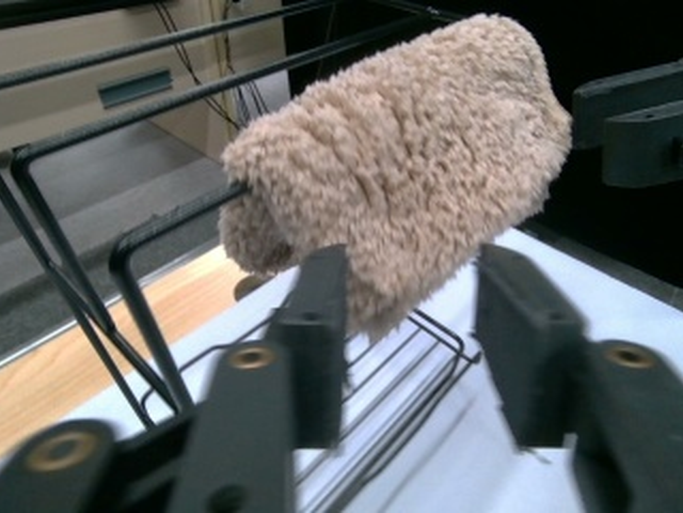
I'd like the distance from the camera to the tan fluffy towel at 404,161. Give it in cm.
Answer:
14.5 centimeters or so.
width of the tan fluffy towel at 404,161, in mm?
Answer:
72 millimeters, roughly.
